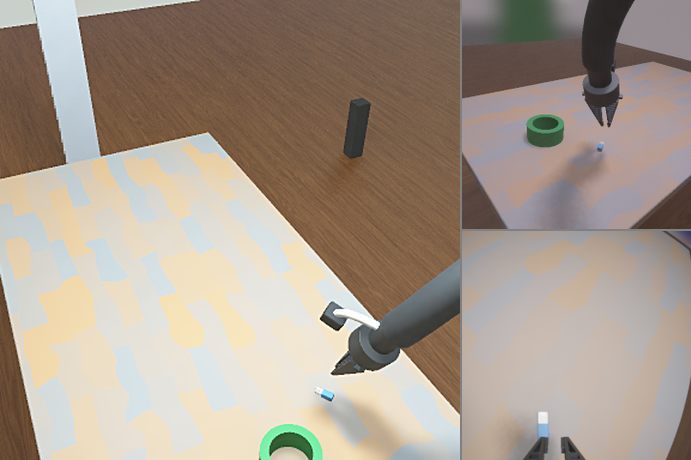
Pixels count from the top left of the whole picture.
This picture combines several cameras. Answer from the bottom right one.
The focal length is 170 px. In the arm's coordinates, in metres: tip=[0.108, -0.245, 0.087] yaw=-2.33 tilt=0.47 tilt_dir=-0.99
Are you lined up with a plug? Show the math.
Plug: pixel (542, 425)
Spot straight below the gripper: (548, 433)
Offset right in the picture ≈ -0.007 m
Offset up in the picture ≈ 0.011 m
Picture right, in the arm's axes = (cos(yaw), sin(yaw)) = (cos(-2.33), sin(-2.33)) = (-0.688, -0.725)
Picture up, in the arm's axes = (-sin(yaw), cos(yaw)) = (0.725, -0.688)
Move = offset right × picture right + offset up × picture up = -0.007 × (-0.688, -0.725) + 0.011 × (0.725, -0.688) = (0.013, -0.002) m
Goal = tip + move = (0.108, -0.245) + (0.013, -0.002) = (0.121, -0.247) m
Distance to move = √(0.013² + (-0.002)²) = 0.013 m
Lined up (within 0.02 m)? 0.013 < 0.02, so yes
